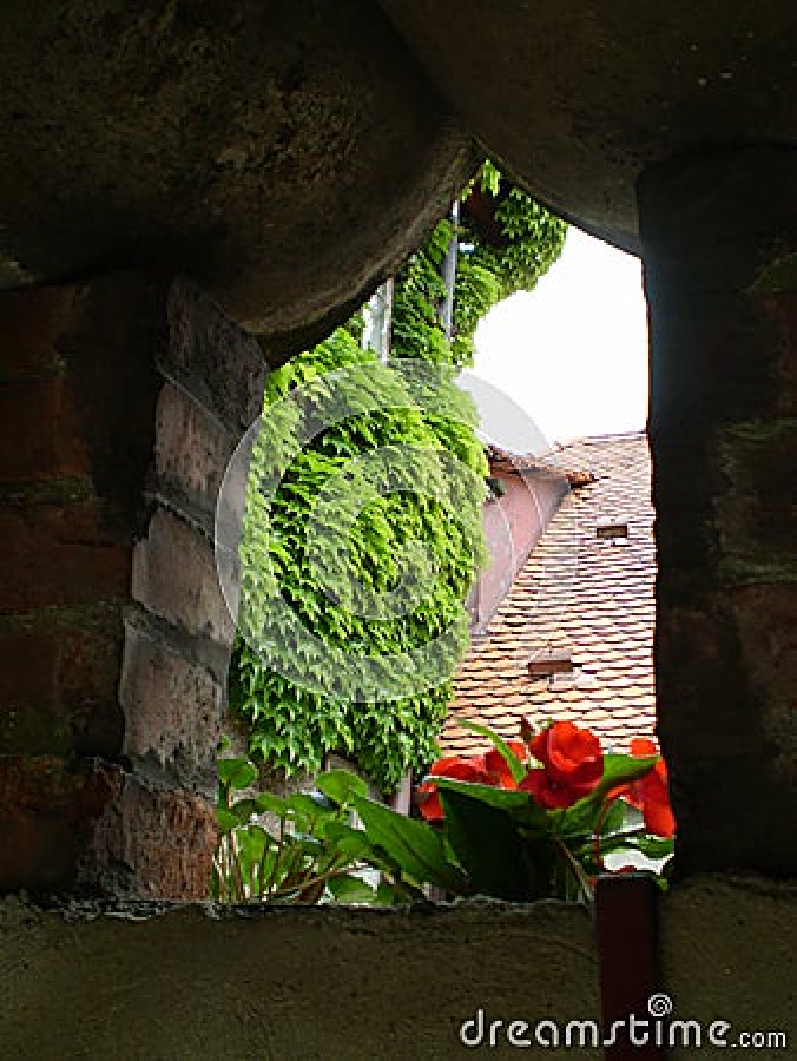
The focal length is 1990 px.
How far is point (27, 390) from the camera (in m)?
1.644
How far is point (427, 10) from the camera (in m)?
1.554
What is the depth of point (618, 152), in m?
1.567
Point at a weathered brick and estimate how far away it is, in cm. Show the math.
Location: (170, 710)
Endpoints: (133, 625), (208, 793)
Span in pixels = sqrt((208 - 133)**2 + (793 - 625)**2) = 184 px
Actual span ~ 15.0 cm
Distance = focal length * actual span / span in pixels = 1990 * 15.0 / 184 = 162.2 cm
